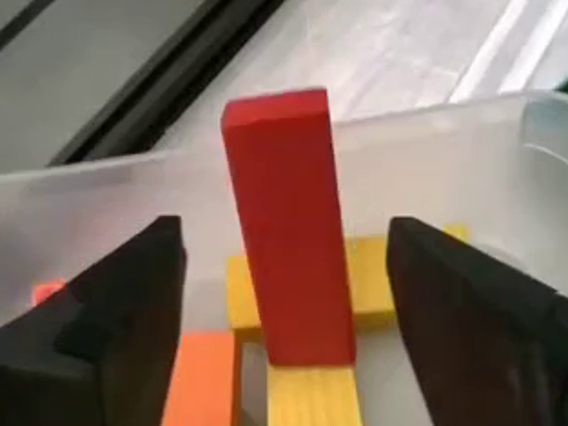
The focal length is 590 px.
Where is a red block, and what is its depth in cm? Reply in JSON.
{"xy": [276, 127], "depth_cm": 13.6}
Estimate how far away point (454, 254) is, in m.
0.086
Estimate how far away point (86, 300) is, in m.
0.073
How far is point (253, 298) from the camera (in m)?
0.186
